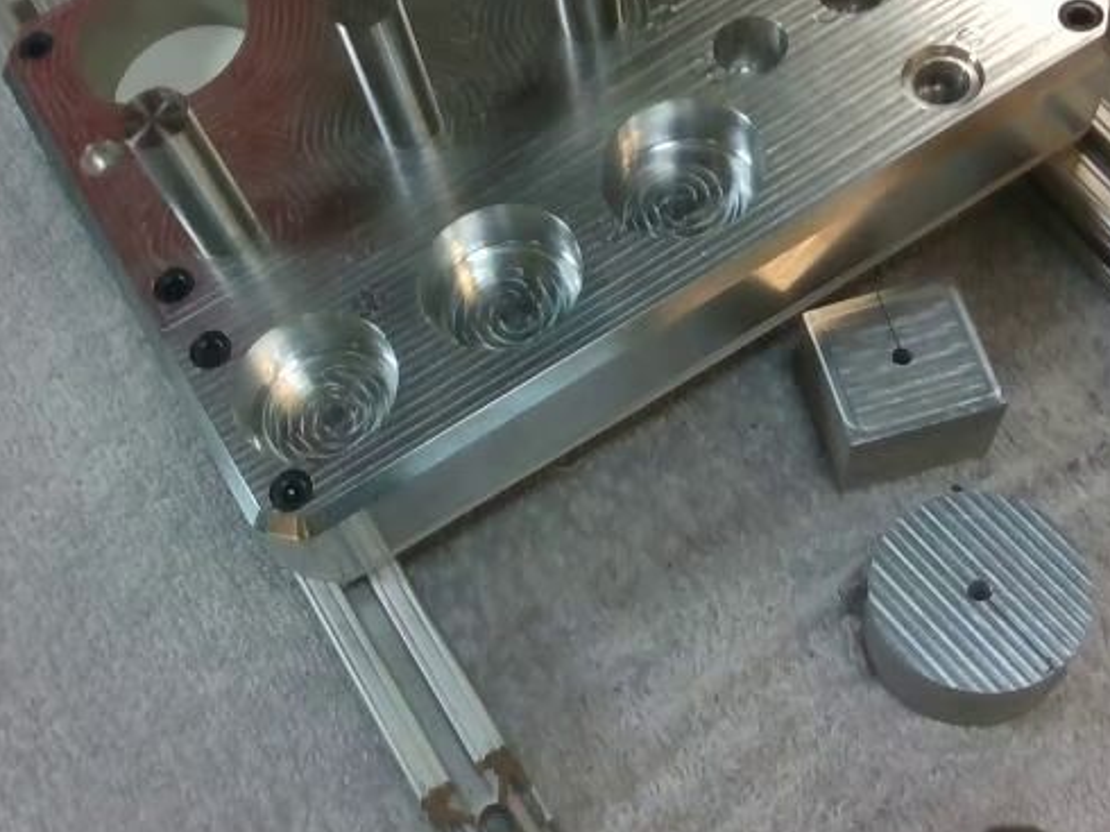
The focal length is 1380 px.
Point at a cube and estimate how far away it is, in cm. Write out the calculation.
Pixel: (902, 384)
Edges: (877, 293), (925, 470)
Apparent span = √((925 - 877)² + (470 - 293)²) = 183 px
Physical span ≈ 4.7 cm
Distance = focal length × physical span / apparent span = 1380 × 4.7 / 183 = 35.4 cm
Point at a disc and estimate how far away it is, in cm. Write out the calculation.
Pixel: (977, 608)
Edges: (888, 689), (1053, 524)
Apparent span = √((1053 - 888)² + (689 - 524)²) = 233 px
Physical span ≈ 5.4 cm
Distance = focal length × physical span / apparent span = 1380 × 5.4 / 233 = 32.0 cm
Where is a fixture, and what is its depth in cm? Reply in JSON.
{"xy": [547, 436], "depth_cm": 34.1}
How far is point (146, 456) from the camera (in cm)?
39.7
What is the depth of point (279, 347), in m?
0.337
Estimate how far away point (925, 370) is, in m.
0.340
